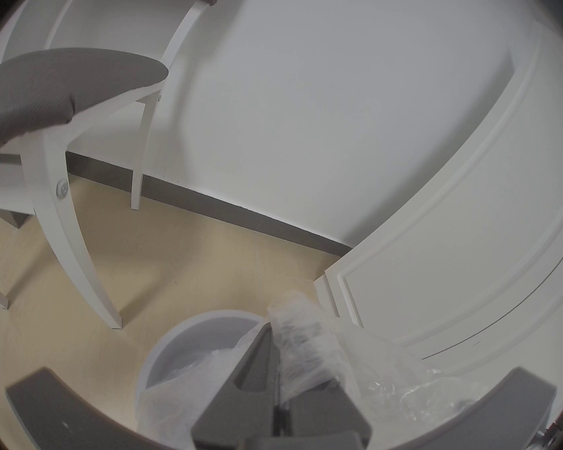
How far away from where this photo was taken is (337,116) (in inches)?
18.05

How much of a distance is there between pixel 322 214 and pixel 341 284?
1.026 feet

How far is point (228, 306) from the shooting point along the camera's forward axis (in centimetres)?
43.9

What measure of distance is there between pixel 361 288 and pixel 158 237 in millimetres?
659

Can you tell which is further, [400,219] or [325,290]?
[325,290]

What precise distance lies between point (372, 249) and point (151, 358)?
0.588 meters

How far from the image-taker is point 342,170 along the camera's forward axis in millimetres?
603

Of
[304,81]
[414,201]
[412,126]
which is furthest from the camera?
[412,126]

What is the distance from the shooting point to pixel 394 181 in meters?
0.664

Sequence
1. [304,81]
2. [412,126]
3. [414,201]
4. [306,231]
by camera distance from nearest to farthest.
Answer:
[304,81] → [414,201] → [412,126] → [306,231]

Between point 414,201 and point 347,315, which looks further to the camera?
point 347,315

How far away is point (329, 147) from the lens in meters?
0.532

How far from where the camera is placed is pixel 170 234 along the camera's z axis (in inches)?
19.06

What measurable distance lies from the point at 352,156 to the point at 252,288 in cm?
56.6

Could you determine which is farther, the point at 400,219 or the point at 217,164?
the point at 217,164

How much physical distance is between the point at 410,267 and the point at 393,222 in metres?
0.149

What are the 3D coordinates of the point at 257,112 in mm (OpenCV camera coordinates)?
(-65, -311, 424)

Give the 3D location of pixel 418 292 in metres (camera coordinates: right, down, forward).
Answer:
(0.358, 0.170, 0.352)

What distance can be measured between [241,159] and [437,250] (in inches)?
24.13

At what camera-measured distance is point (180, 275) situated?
1.373 ft

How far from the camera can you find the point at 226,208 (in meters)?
0.636

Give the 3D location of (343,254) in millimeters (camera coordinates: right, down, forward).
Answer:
(377, 177, 998)

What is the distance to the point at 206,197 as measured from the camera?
0.584 meters
